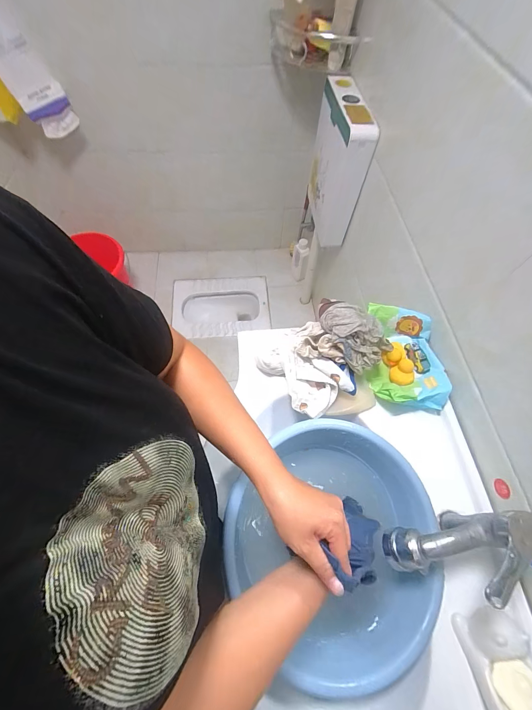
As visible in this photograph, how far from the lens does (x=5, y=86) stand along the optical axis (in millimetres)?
1079

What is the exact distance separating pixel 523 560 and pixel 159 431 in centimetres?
42.8

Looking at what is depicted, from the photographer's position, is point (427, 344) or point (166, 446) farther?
point (427, 344)

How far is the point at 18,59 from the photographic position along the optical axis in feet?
3.441

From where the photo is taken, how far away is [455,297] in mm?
589

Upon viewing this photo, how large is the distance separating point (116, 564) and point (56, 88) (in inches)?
65.05

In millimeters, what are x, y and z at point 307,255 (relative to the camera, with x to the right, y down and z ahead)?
(238, -576, 1699)

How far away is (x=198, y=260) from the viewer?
208.2 centimetres

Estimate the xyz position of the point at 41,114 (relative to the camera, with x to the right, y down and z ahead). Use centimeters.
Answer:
(-90.7, -96.9, 118.3)

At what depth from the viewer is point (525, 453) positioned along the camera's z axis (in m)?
0.444

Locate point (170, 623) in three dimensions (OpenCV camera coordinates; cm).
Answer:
(-6.3, 17.8, 19.5)

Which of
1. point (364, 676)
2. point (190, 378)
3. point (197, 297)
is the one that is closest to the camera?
point (190, 378)

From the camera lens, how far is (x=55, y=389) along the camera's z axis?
6.72 inches

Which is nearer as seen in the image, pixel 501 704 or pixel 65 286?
pixel 65 286

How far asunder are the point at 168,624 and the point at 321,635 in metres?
0.389

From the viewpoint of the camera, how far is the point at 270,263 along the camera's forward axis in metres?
2.036

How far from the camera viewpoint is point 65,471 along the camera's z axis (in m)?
0.174

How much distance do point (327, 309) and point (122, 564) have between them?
0.463 m

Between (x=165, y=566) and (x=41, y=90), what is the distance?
1.674 metres

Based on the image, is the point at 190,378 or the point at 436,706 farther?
the point at 436,706

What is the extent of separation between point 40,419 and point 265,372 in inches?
18.61

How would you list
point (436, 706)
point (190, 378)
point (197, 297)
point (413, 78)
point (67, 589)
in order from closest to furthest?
point (67, 589) → point (190, 378) → point (436, 706) → point (413, 78) → point (197, 297)

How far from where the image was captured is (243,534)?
0.493m
